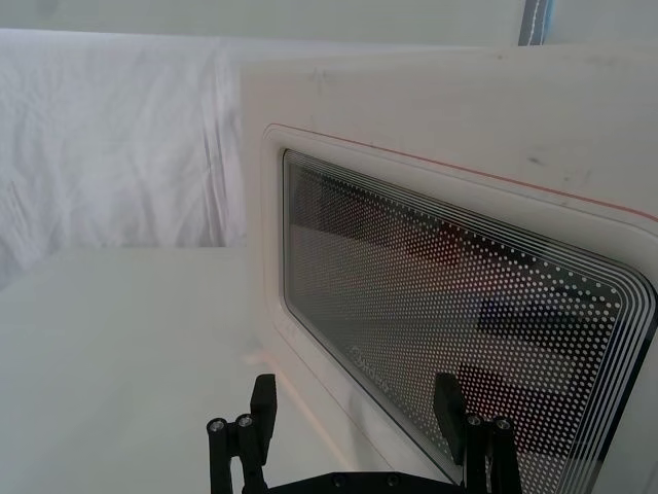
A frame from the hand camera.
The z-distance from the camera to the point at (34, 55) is 58.2 centimetres.
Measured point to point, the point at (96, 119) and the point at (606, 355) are 70.4 centimetres apart.
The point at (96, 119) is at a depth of 61.9 centimetres.
